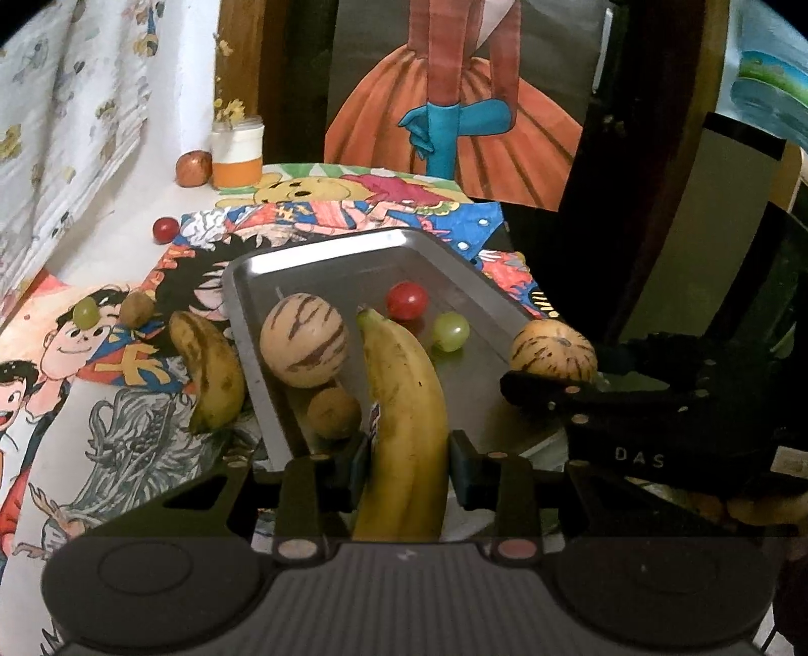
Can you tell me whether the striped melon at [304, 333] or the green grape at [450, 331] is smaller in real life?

the green grape

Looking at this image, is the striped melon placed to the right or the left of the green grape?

left

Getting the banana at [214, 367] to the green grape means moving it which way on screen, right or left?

right

